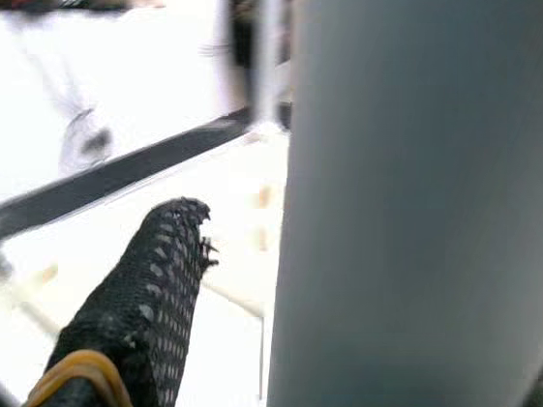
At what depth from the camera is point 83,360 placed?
63mm

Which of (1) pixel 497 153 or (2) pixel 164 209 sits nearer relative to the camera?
(1) pixel 497 153

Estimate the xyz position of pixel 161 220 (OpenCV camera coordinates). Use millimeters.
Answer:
(-23, 4, 82)

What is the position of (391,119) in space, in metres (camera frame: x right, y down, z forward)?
(0.009, -0.007, 0.030)

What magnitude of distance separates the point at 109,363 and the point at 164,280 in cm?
1.5

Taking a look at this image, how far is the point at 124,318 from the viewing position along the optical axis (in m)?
0.063

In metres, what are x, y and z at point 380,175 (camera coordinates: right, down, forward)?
(0.009, -0.002, 0.033)

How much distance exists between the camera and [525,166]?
0.031 metres

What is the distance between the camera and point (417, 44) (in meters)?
0.028

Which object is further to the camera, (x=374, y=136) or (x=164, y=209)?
(x=164, y=209)

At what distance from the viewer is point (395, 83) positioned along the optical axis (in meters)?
0.029

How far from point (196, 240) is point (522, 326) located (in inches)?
2.45

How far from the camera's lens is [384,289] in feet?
0.124

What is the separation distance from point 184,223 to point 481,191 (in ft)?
0.210

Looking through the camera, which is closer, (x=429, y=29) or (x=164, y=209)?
(x=429, y=29)

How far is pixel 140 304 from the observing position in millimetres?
63

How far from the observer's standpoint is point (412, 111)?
30 mm

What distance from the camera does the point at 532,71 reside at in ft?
0.090
